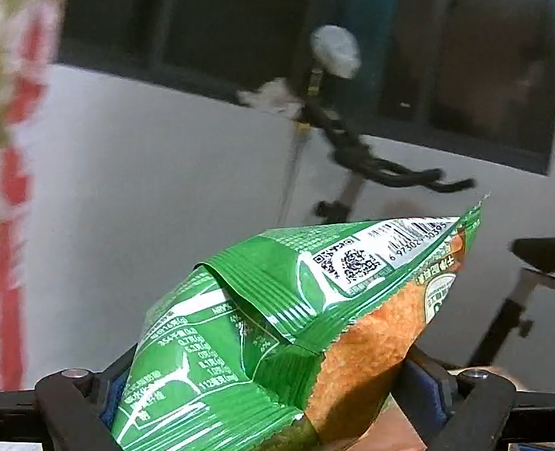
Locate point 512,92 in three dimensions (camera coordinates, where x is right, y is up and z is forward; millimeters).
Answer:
(779, 443, 1504)

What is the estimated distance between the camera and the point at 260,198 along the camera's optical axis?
1.768 m

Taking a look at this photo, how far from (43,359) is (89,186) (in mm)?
461

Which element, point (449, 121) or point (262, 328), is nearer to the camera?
point (262, 328)

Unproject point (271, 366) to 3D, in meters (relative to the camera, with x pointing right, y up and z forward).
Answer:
(-0.001, -0.030, 0.103)

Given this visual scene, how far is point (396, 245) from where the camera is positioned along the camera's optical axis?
4.97 inches

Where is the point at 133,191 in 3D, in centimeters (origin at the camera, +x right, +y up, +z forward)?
(-38.5, 9.1, 131.5)

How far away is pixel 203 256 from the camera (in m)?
1.590

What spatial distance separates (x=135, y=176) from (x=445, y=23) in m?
1.221

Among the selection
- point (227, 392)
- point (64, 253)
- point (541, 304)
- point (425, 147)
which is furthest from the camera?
point (425, 147)

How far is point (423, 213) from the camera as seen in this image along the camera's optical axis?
1588 millimetres

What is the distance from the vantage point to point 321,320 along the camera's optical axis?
0.107 m

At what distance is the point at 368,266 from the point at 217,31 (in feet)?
5.408

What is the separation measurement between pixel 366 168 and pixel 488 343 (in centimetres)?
55.8

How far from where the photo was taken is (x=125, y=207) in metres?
1.302

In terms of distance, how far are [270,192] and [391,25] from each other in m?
0.831

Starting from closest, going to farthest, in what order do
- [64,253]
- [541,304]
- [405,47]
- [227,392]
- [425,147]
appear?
[227,392] → [64,253] → [541,304] → [425,147] → [405,47]

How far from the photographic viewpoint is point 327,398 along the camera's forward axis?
10.4 cm

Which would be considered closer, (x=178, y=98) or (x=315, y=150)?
(x=178, y=98)

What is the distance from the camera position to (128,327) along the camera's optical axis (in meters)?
1.393

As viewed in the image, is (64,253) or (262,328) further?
(64,253)

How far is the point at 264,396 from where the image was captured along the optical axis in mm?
100

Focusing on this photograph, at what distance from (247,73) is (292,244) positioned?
171.4 cm
